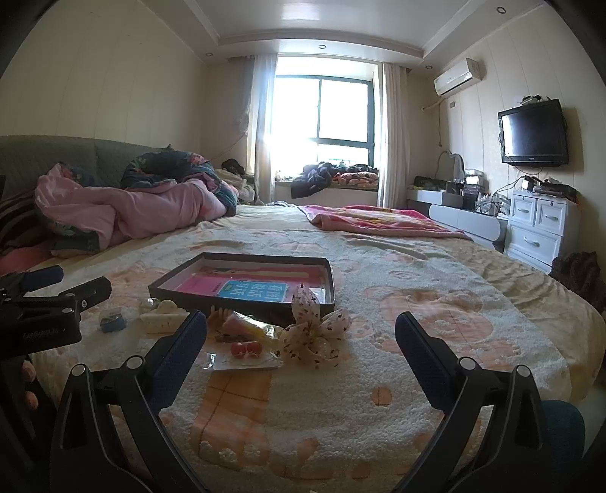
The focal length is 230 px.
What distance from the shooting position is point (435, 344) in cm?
7.5

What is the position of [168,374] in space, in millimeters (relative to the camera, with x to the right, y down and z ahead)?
(-47, 45, 65)

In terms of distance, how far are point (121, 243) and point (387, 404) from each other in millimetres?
1006

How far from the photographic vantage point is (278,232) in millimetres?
927

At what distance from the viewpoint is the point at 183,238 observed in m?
0.775

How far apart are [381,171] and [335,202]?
2.528 feet

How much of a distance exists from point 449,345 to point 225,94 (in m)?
3.603

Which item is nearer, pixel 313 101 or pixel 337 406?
pixel 337 406

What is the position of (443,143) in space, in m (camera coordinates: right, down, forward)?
(1.942, -1.431, 2.497)

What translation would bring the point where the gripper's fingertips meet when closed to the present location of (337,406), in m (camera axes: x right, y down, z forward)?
(0.033, 0.111, 0.051)

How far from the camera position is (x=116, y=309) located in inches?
11.60

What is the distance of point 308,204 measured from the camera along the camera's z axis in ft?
9.866

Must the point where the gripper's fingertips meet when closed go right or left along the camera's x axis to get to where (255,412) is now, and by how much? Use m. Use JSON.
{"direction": "left", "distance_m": 0.042}

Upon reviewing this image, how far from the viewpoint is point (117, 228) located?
0.720 meters

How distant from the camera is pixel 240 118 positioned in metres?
2.740

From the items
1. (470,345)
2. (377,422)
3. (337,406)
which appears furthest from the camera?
(470,345)

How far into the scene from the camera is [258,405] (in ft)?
0.589

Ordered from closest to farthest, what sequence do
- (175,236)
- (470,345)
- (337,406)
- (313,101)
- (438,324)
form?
(337,406) < (470,345) < (438,324) < (175,236) < (313,101)

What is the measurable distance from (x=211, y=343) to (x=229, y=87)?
138.75 inches

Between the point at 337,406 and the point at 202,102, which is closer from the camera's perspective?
the point at 337,406

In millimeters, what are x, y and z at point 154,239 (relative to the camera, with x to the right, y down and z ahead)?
(-574, -38, 784)

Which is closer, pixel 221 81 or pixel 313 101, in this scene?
pixel 221 81

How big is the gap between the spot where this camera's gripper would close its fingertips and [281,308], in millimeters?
186

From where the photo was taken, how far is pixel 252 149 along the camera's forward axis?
107.78 inches

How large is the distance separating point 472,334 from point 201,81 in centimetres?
378.3

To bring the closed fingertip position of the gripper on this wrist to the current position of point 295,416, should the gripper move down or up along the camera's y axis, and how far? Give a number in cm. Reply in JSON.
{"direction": "down", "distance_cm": 11.4}

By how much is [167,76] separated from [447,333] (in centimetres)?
305.5
